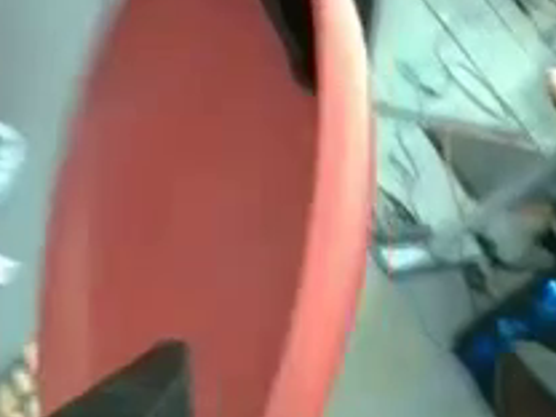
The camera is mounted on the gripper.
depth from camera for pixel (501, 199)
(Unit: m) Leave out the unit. 2.955
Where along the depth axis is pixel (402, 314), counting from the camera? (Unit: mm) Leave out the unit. 2662
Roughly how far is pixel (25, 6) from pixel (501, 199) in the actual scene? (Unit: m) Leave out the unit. 2.763
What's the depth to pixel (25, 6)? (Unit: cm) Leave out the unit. 32.8
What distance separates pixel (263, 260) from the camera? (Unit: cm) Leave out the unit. 23.6
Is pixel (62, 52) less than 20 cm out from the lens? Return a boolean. false
